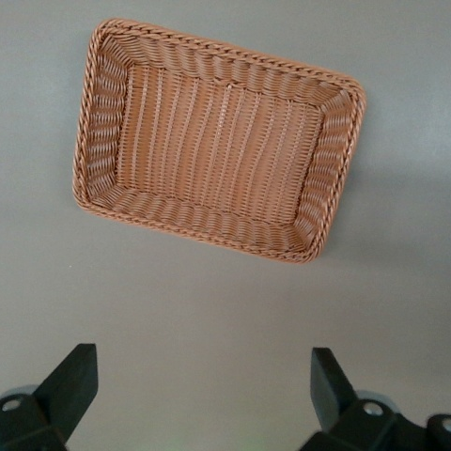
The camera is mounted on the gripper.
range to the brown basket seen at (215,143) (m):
0.514
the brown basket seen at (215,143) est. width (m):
0.242
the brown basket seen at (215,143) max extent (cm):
34.3
